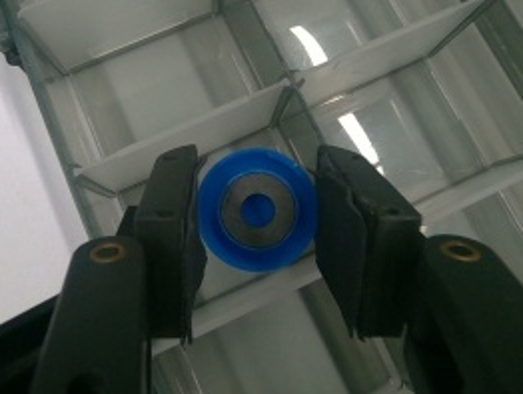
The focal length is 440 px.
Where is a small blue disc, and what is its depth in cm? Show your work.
Position in the image: (256, 201)
Edges: (257, 149), (257, 271)
Apparent size = 271 - 149 = 122 px
True size ≈ 2.5 cm
Distance = focal length · true size / apparent size = 440 · 2.5 / 122 = 9.0 cm
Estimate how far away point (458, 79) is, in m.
0.160
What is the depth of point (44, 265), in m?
0.148
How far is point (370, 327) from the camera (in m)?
0.074
